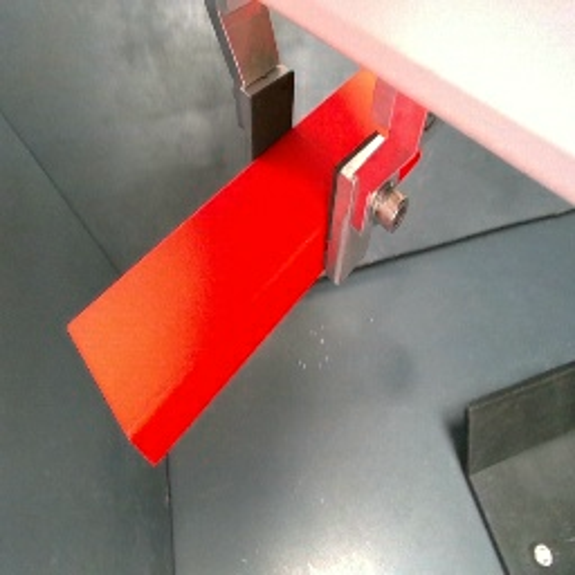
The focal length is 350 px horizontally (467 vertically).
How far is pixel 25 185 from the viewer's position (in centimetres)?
23.7

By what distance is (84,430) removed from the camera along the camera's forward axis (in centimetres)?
20.4

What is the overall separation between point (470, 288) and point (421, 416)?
115 millimetres

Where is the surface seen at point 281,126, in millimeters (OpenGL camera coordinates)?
(0, 57, -164)

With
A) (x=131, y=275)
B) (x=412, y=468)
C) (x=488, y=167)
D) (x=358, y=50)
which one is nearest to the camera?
(x=358, y=50)

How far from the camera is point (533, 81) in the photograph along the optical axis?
55 millimetres

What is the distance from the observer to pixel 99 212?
26.8 cm

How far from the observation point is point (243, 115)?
15.4 centimetres

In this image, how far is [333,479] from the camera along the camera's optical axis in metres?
0.248

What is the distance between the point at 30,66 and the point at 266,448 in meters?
0.265

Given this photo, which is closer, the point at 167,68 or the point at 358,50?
the point at 358,50

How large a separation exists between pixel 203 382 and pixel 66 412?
0.416 feet

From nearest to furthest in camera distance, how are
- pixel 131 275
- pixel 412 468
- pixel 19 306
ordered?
pixel 131 275 → pixel 19 306 → pixel 412 468

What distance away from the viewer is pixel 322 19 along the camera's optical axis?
7.1 cm

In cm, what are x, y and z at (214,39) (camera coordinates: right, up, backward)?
(-5.2, 14.6, -27.1)

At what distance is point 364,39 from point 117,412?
4.02 inches

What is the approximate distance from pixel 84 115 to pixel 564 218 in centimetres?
46.5

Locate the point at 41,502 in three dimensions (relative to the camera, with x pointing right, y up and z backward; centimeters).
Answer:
(-11.9, -7.9, -17.3)

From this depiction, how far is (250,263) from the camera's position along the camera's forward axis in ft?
0.439

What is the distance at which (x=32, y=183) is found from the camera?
0.795 ft

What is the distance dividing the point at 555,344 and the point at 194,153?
33.1cm

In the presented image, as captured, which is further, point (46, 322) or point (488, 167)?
point (488, 167)

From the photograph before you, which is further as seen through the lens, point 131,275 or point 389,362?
point 389,362
